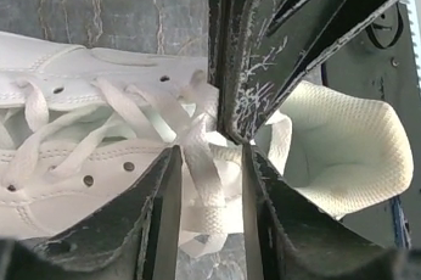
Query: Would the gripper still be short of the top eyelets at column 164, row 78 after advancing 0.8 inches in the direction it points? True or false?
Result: True
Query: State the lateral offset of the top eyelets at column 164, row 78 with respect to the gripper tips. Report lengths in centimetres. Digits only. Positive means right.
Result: -2
